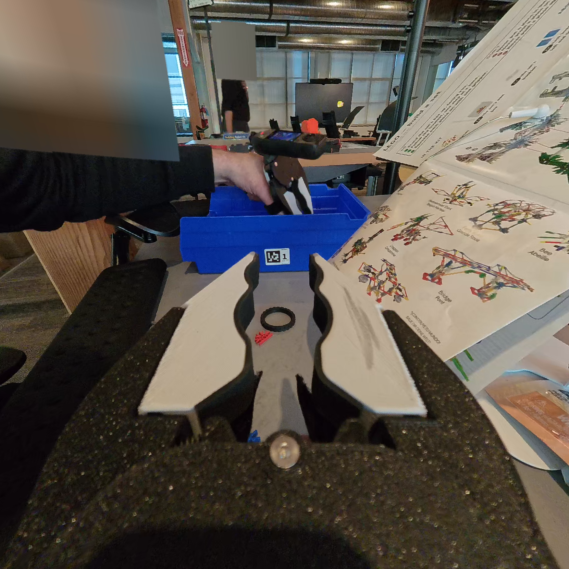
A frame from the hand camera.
distance camera the point at x=125, y=405
Give it in inches.
2.5

Range to the point at x=307, y=409? Give it in inches.
9.2

What's the camera depth reading for the point at x=69, y=252? Give it in inches.
26.7

what depth is the point at x=221, y=126 at
Give it in inches.
102.2

What depth does the camera see the point at x=483, y=330 at? Give it in inches.
5.1

Would you say the point at x=397, y=14 is behind the point at x=489, y=40, depth-wise, from the camera's view?
yes

